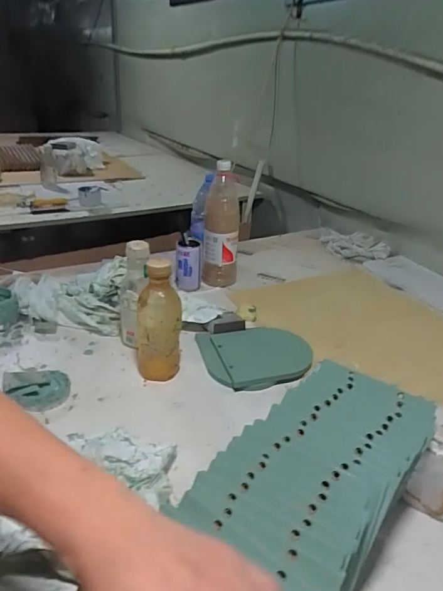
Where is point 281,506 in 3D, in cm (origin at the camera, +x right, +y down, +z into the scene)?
(5.5, 19.4, 40.6)

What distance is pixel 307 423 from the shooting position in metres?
0.500

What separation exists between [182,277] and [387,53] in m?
0.854

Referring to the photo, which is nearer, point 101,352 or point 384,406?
point 384,406

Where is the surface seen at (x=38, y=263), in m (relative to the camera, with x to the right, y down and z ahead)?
(-0.488, -0.085, 1.178)

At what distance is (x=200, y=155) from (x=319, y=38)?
1.155 m

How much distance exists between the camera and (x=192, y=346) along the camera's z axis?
2.900 feet

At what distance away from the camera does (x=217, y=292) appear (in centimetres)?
110.5

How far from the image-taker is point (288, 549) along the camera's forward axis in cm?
37.1

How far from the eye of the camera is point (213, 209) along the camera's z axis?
115.8 centimetres

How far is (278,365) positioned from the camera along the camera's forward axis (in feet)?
2.585

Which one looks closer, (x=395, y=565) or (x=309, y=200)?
(x=395, y=565)

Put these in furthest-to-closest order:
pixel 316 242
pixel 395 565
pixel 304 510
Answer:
pixel 316 242
pixel 395 565
pixel 304 510

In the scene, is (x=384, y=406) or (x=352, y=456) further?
(x=384, y=406)

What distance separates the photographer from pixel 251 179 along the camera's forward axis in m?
2.063

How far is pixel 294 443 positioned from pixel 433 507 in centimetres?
23.8

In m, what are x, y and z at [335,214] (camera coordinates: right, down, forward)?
(0.415, -0.296, 1.610)

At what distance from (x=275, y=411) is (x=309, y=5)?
4.943 feet

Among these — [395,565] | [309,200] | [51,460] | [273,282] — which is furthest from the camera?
[309,200]

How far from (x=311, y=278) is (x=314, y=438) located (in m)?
0.779

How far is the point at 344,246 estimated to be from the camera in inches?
55.46

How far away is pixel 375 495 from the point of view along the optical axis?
418 millimetres

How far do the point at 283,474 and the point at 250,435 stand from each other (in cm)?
5.8
